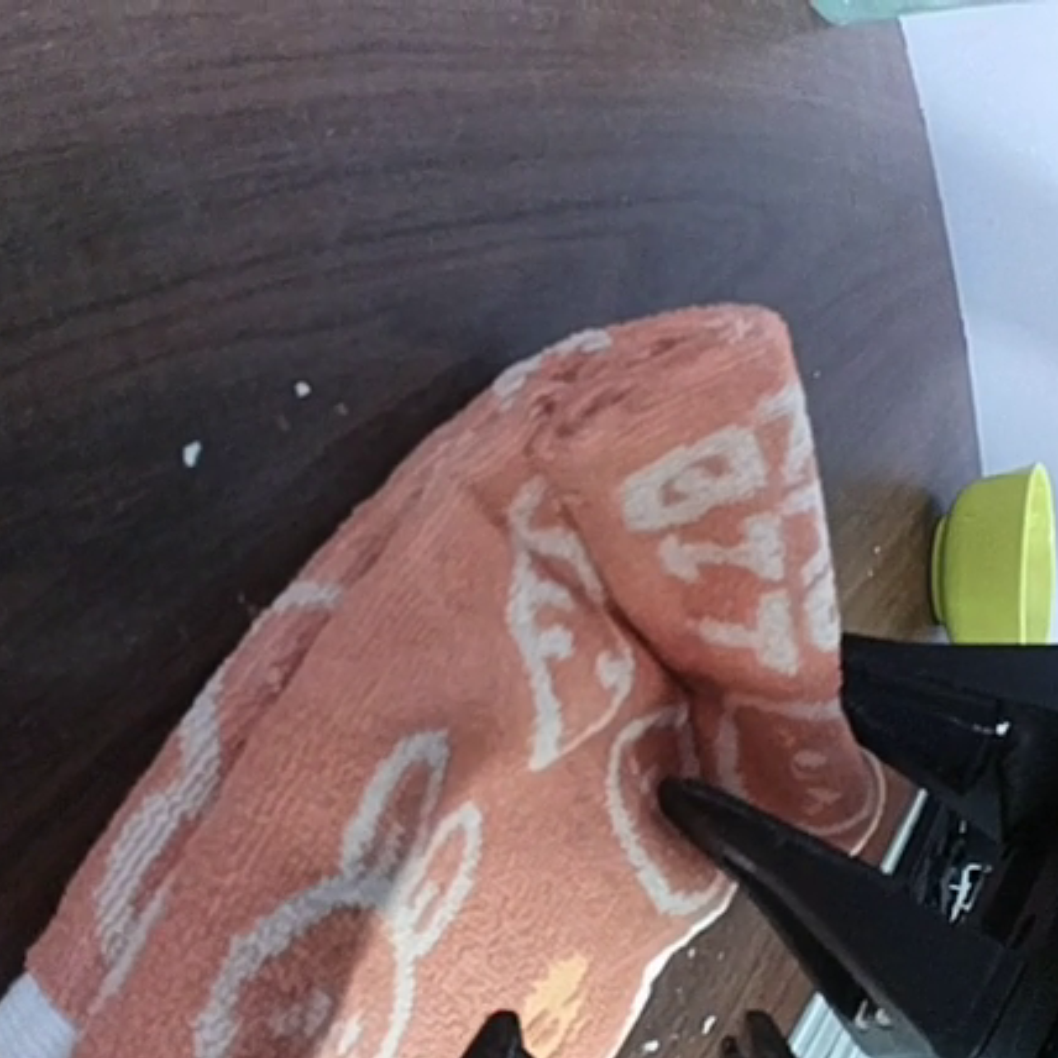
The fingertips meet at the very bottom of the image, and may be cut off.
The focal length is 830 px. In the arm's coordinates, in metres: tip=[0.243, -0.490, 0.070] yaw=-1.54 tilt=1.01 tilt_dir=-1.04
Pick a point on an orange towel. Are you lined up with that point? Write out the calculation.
Orange towel: at (394, 839)
Going straight down, the gripper lands at: (418, 966)
Gap right in the image ≈ -0.009 m
Gap up in the image ≈ 0.024 m
Image right, in the arm's axes = (cos(yaw), sin(yaw)) = (cos(-1.54), sin(-1.54)) = (0.031, -1.000)
Image up, in the arm's axes = (-sin(yaw), cos(yaw)) = (1.000, 0.031)
Move = gap right * image right + gap up * image up = -0.009 * (0.031, -1.000) + 0.024 * (1.000, 0.031) = (0.024, 0.010) m
New position = tip + move = (0.243, -0.490) + (0.024, 0.010) = (0.267, -0.480) m
Length of the move = sqrt(0.024^2 + 0.010^2) = 0.026 m
Lined up (within 0.02 m)? 0.026 >= 0.02, so no
